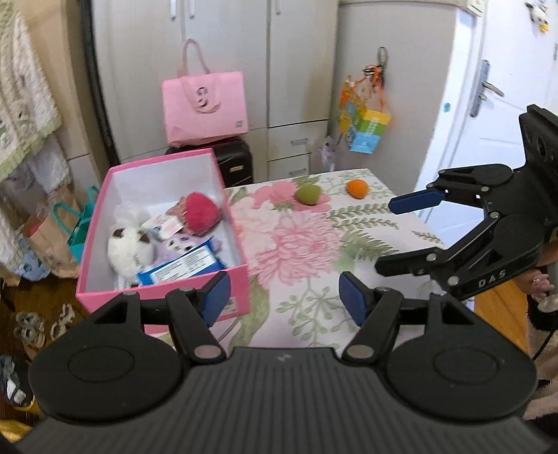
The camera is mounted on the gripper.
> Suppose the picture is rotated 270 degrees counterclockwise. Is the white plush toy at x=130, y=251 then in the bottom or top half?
top
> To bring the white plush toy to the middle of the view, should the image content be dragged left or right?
right
